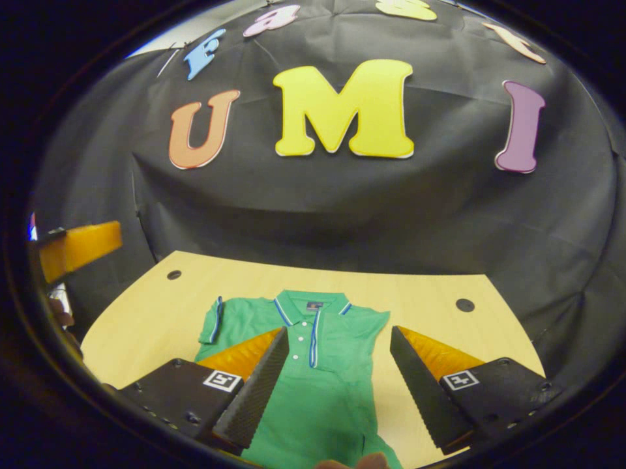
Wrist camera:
(1) distance camera point (422,262)
[cm]
Solution: 53.7 cm
(2) distance camera point (450,368)
[cm]
Solution: 6.7 cm
(3) distance camera point (377,384)
[cm]
Solution: 24.8 cm
(4) distance camera point (333,190)
[cm]
Solution: 51.2 cm
(5) distance camera point (343,194)
[cm]
Solution: 50.8 cm
(6) distance camera point (201,126)
[cm]
Solution: 52.6 cm
